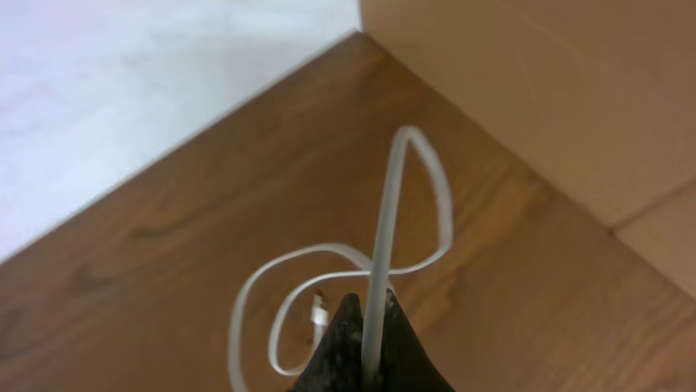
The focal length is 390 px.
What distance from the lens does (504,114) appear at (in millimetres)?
431

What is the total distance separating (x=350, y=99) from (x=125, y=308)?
0.352 meters

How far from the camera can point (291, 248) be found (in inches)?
16.65

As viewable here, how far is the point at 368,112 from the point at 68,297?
1.299 feet

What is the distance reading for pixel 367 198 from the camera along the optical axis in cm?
44.2

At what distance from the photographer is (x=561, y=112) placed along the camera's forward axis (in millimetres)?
366

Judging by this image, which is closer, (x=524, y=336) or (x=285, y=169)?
(x=524, y=336)

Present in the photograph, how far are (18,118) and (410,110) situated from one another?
401mm

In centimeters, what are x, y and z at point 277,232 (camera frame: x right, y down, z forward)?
(-7.8, 4.1, 43.2)

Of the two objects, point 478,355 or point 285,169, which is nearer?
point 478,355

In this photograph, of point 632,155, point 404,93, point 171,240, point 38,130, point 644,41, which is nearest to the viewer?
point 644,41

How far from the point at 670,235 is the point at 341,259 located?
31.4 cm

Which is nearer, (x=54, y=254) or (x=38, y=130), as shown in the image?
(x=38, y=130)

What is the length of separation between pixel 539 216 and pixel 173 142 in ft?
1.440

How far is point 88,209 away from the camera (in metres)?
0.461

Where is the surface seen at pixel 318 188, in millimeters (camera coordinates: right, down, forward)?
(-34, -9, 452)

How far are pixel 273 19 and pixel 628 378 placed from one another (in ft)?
1.688

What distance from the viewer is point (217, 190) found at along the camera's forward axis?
0.460 meters

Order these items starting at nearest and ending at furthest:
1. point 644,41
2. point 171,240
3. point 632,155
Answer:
point 644,41 → point 632,155 → point 171,240

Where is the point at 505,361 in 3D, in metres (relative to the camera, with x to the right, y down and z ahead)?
(0.148, 0.155, 0.359)

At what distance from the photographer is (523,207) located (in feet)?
1.389

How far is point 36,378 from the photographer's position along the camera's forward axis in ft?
1.260

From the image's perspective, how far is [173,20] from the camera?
372 mm
